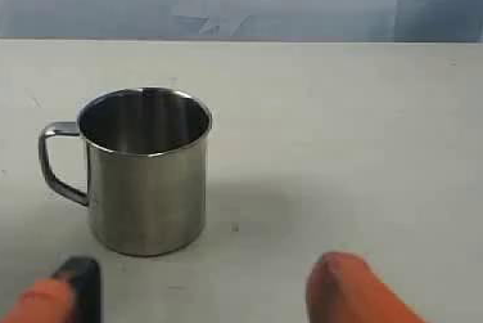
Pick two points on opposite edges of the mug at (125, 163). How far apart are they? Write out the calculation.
Real span: about 10.6 cm
Edges: (125, 89), (125, 252)
Apparent span = 252 - 89 = 163 px
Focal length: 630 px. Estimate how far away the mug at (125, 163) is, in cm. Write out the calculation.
Distance from the camera = focal length * real span / apparent span = 630 * 10.6 / 163 = 41.0 cm
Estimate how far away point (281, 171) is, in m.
0.48
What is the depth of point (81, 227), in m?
0.42
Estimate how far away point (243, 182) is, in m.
0.47
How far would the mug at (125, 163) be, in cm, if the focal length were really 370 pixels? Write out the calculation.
Distance from the camera = focal length * real span / apparent span = 370 * 10.6 / 163 = 24.1 cm
